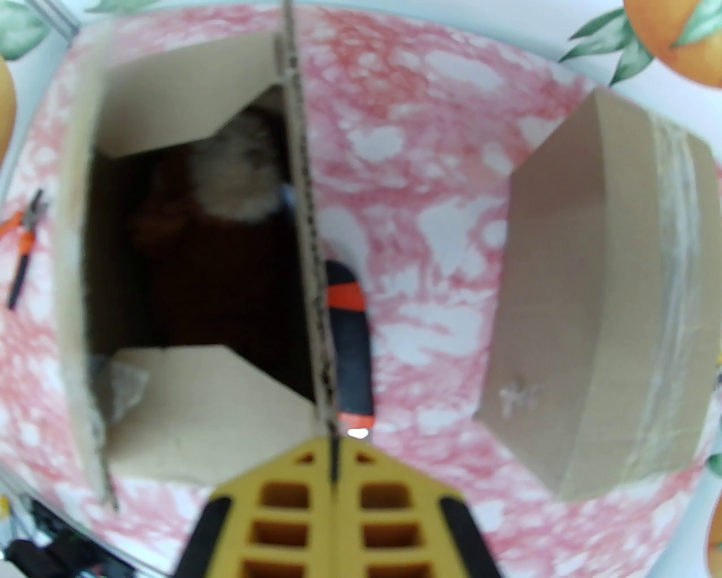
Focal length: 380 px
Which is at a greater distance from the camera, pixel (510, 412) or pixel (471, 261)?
Pixel (471, 261)

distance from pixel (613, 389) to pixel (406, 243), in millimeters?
213 mm

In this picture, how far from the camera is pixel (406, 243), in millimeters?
318 mm

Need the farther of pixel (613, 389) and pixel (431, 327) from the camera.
Pixel (431, 327)

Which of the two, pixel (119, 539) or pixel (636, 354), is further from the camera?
Pixel (119, 539)

